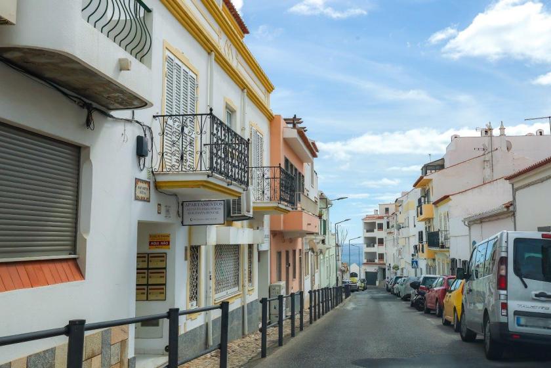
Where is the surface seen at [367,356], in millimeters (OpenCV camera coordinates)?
(1651, 3084, 9953)

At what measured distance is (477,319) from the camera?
10797mm

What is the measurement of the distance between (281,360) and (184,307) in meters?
2.06

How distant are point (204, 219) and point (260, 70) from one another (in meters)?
8.01

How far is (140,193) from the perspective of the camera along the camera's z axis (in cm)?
834

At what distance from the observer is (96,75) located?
19.6ft

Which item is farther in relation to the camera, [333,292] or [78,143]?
[333,292]

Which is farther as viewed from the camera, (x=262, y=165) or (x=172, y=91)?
(x=262, y=165)

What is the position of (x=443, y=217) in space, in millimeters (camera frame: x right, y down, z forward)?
(12820, 2574, 42344)

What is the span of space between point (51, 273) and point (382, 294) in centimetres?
4901

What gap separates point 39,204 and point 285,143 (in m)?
15.0

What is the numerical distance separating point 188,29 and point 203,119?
1.73 meters

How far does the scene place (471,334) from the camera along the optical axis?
1200cm

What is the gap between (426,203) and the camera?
50.4 meters

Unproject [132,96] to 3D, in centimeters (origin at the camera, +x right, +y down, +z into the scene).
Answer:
(-175, -108, 684)

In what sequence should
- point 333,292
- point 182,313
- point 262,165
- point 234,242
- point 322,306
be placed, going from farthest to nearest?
point 333,292 > point 322,306 > point 262,165 > point 234,242 > point 182,313

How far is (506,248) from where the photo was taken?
9.22 meters

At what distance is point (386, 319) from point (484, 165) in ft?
93.3

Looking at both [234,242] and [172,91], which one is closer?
[172,91]

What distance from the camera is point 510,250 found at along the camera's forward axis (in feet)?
30.1

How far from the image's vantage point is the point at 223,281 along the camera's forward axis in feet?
43.5

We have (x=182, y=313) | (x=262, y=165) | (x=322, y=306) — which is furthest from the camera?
(x=322, y=306)

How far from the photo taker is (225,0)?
14297 millimetres
